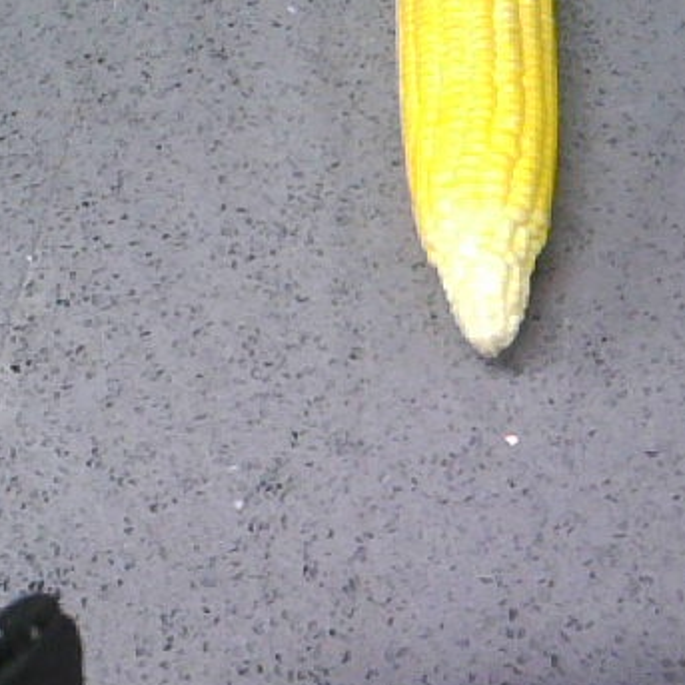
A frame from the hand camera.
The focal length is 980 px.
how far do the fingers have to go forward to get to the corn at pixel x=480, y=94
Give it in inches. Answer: The corn at pixel x=480, y=94 is 7.6 in ahead.
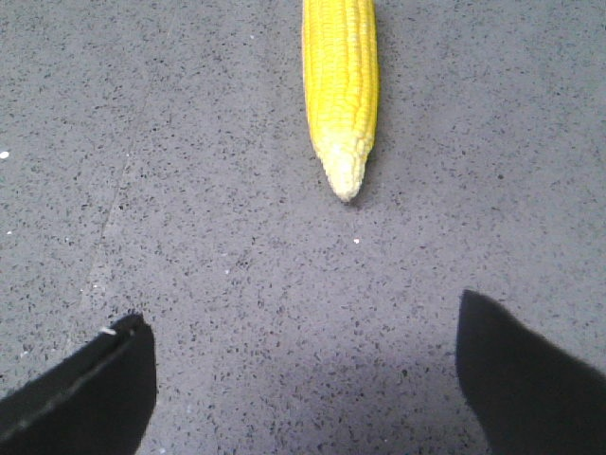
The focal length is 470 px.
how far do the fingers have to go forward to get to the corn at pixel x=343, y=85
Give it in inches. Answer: The corn at pixel x=343, y=85 is 7.4 in ahead.
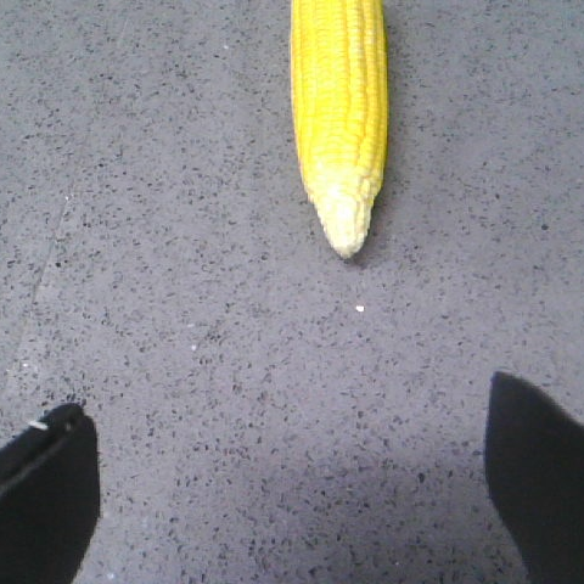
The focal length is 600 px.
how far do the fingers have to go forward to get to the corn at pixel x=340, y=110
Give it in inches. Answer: The corn at pixel x=340, y=110 is 7.4 in ahead.
